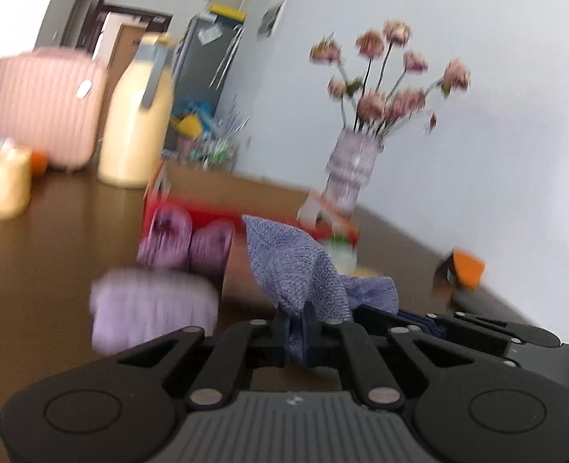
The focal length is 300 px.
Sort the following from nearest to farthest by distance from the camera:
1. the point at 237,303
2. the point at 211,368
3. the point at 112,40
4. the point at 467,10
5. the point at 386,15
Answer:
the point at 211,368 → the point at 237,303 → the point at 467,10 → the point at 386,15 → the point at 112,40

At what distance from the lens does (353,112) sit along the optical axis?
1217 mm

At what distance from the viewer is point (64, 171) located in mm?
513

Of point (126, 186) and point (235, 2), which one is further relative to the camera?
point (235, 2)

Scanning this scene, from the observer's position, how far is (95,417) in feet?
0.147

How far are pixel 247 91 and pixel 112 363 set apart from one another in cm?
254.4

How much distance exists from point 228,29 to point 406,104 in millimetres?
2784

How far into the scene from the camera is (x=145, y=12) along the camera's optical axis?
3272 mm

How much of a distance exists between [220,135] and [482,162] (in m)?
2.111

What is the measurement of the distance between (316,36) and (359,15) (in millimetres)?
367

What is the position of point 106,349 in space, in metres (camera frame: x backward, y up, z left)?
(-0.206, -0.096, 0.148)

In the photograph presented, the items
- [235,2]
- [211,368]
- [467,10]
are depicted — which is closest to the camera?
[211,368]

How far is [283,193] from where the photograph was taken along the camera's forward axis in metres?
0.656

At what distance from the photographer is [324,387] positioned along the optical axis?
0.814 ft

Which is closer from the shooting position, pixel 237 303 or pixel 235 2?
pixel 237 303

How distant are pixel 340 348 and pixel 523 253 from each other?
748 millimetres

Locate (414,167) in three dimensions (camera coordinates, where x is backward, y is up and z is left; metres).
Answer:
(-0.903, 0.208, -0.417)

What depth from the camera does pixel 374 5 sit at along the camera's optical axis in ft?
3.513

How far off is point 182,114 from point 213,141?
0.782 m

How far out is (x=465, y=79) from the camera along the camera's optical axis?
590mm

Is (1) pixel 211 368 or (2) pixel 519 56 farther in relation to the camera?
(2) pixel 519 56

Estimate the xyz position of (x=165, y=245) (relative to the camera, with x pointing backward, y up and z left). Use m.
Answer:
(-0.339, -0.017, 0.141)

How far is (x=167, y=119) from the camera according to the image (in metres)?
0.570
